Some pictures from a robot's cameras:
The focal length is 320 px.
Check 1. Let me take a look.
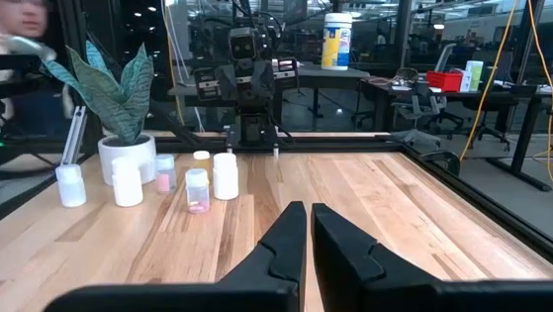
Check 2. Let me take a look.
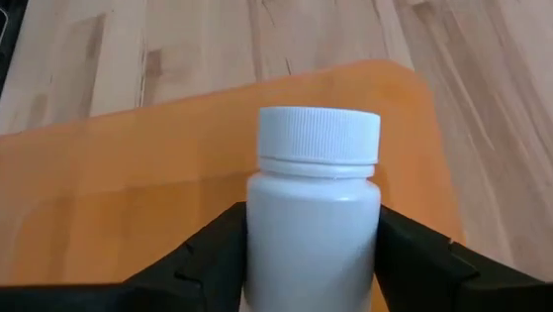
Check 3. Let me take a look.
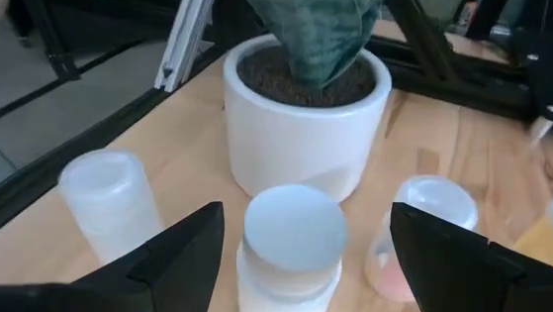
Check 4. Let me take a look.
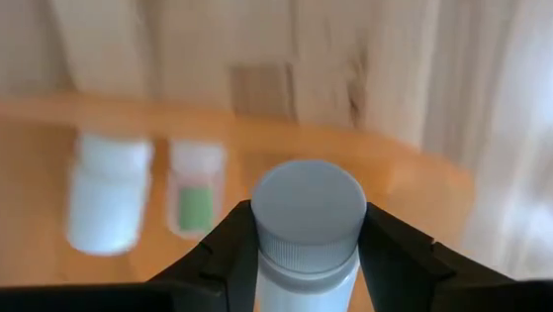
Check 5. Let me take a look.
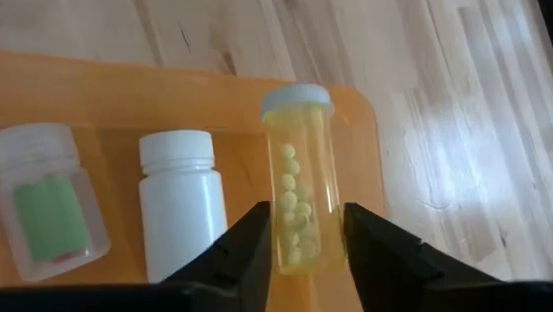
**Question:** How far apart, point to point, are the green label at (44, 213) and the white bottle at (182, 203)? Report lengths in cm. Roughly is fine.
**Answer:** The vector from the green label at (44, 213) to the white bottle at (182, 203) has a length of 5 cm.

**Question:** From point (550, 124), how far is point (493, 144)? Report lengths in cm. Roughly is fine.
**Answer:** The Euclidean distance from point (550, 124) to point (493, 144) measures 13 cm.

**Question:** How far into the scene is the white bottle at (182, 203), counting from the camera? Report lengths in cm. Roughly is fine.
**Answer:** The camera depth at the white bottle at (182, 203) is 15 cm.

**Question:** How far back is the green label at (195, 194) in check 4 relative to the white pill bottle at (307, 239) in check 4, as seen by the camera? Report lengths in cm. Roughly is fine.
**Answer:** The depth of the green label at (195, 194) in check 4 exceeds that of the white pill bottle at (307, 239) in check 4 by 10 cm.

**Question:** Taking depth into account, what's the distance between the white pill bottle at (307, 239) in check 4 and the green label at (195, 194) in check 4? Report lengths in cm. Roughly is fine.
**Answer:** The vector from the white pill bottle at (307, 239) in check 4 to the green label at (195, 194) in check 4 has a length of 11 cm.

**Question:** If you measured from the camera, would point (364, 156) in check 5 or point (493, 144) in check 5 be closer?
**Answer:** Of point (364, 156) in check 5 and point (493, 144) in check 5, the camera is closer to point (364, 156) in check 5.

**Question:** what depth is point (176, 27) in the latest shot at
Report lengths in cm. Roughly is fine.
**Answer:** Looking through the camera, point (176, 27) in the latest shot is about 20 cm away.

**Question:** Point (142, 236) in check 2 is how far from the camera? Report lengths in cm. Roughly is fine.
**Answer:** The distance from the camera to point (142, 236) in check 2 is 18 cm.

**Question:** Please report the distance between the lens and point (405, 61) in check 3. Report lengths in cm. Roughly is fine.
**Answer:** The picture puts point (405, 61) in check 3 at a depth of 32 cm.

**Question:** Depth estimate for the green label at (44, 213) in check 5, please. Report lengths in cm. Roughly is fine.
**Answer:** In camera coordinates, the green label at (44, 213) in check 5 has a depth of 13 cm.

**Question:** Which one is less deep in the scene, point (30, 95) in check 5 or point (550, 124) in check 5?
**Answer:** Of point (30, 95) in check 5 and point (550, 124) in check 5, the one in front from the camera's view is point (30, 95) in check 5.

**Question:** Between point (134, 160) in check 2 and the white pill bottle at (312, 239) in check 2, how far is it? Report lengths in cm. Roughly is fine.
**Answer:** The white pill bottle at (312, 239) in check 2 and point (134, 160) in check 2 sit about 16 cm from each other.

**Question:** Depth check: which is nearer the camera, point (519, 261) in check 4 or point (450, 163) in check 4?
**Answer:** Checking point (519, 261) in check 4 against point (450, 163) in check 4, the one with less depth is point (450, 163) in check 4.

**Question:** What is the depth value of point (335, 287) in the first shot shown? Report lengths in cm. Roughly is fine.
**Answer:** The picture puts point (335, 287) in the first shot shown at a depth of 8 cm.

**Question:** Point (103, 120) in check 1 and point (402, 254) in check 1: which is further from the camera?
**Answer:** As for point (103, 120) in check 1 and point (402, 254) in check 1, the farther away is point (103, 120) in check 1.

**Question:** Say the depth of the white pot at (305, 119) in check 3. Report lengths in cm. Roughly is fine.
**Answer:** The white pot at (305, 119) in check 3 sits 15 cm from the camera.

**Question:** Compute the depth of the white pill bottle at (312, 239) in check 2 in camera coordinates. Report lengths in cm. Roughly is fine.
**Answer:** The white pill bottle at (312, 239) in check 2 lies at roughly 8 cm from the camera.

